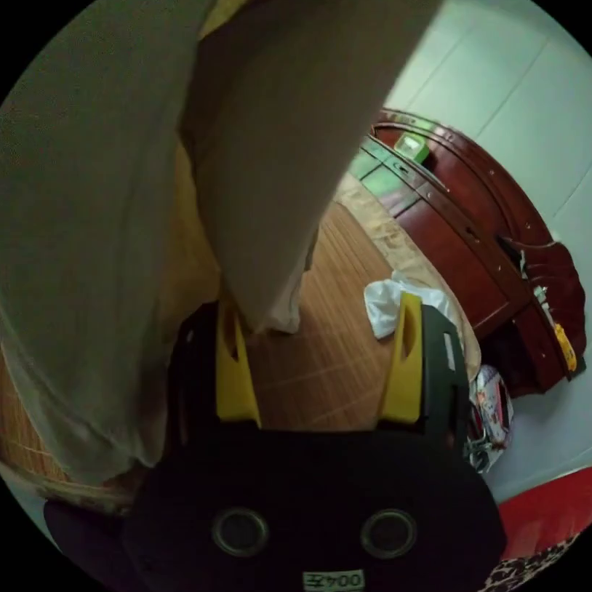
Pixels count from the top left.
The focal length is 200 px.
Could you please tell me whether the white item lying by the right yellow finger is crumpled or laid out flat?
It is crumpled.
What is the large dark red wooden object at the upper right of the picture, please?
A bed's headboard
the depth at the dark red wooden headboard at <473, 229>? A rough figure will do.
~583 mm
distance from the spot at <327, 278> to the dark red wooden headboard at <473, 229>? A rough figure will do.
~659 mm
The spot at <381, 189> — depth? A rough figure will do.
~897 mm
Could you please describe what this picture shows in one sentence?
A black gripper with yellow fingers is over a bed with a woven brown mat, with large pieces of beige or grey fabric hanging in front on the left and a dark red wooden headboard on the right.
